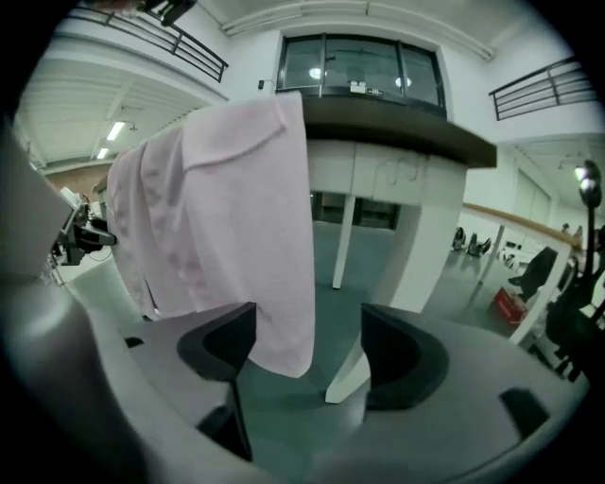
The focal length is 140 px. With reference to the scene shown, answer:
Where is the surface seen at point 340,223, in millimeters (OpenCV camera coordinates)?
(737, -265, 2829)

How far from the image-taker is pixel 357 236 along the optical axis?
2.240 meters

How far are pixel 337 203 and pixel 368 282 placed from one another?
71.52 inches

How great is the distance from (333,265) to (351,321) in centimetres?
67.6

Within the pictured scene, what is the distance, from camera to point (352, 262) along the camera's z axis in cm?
156.7

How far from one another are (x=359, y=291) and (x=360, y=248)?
0.858 meters

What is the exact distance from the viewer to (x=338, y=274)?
1.140 m

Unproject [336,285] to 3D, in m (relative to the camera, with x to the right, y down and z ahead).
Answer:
(0.276, 0.424, 1.193)

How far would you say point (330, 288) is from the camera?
3.973ft

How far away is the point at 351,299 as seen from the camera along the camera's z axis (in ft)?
3.570

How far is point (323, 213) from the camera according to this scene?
2.833m

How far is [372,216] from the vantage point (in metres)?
2.634

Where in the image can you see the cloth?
(256, 246)

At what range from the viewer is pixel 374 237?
221.8cm

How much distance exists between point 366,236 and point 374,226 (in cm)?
61.8
